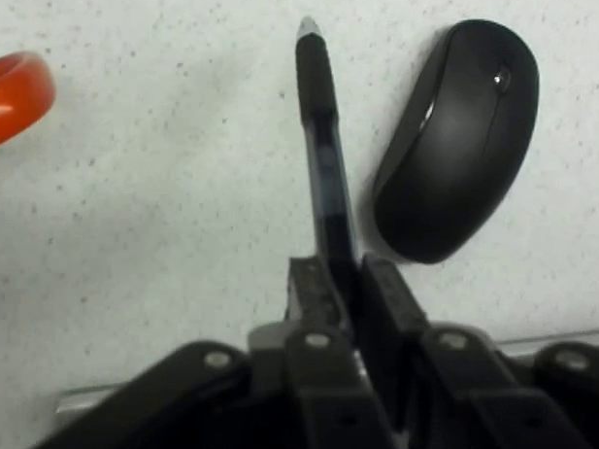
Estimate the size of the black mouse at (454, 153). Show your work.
Actual size: about 11.2 cm
Endpoints: (409, 257), (509, 30)
Size in pixels = sqrt((509 - 409)^2 + (257 - 30)^2) = 248 px
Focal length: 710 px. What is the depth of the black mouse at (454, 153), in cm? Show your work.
Distance = focal length * actual size / size in pixels = 710 * 11.2 / 248 = 32.1 cm
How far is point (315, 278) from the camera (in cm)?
15.8
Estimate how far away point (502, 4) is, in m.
0.334
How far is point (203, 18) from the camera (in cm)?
29.4
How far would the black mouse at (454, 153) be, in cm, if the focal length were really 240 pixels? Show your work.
Distance = focal length * actual size / size in pixels = 240 * 11.2 / 248 = 10.8 cm
